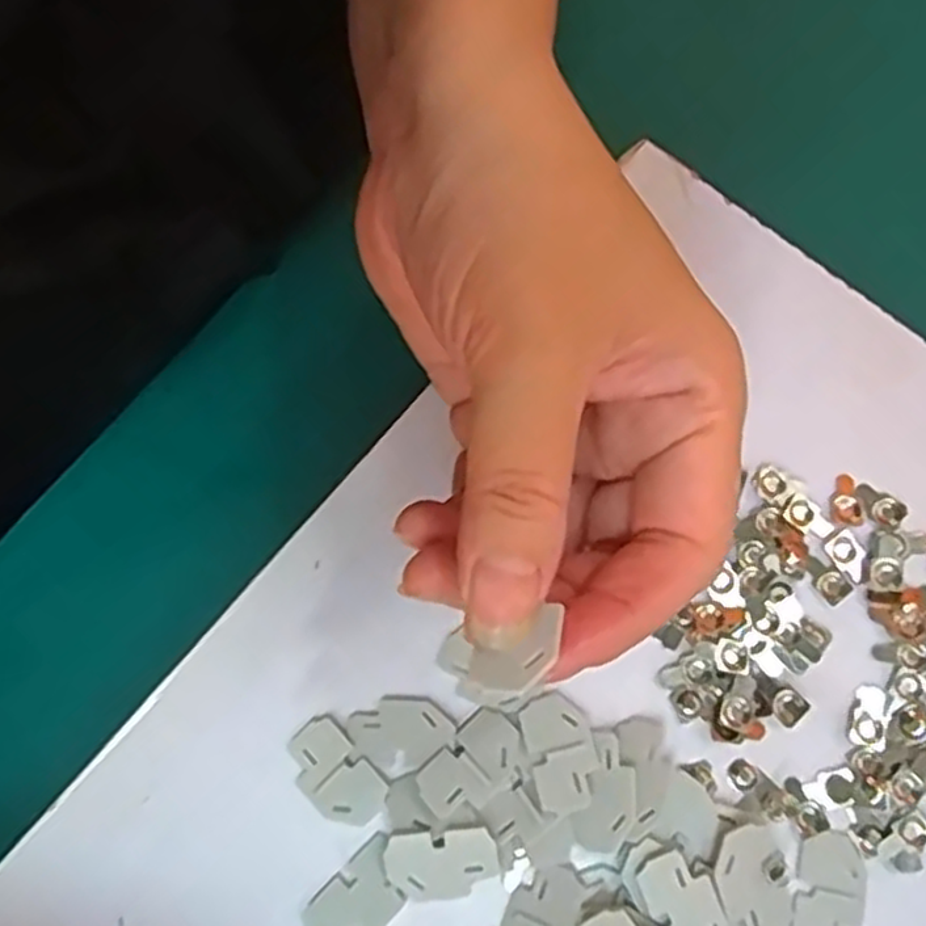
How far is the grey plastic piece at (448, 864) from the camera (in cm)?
21.2
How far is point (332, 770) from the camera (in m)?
0.217
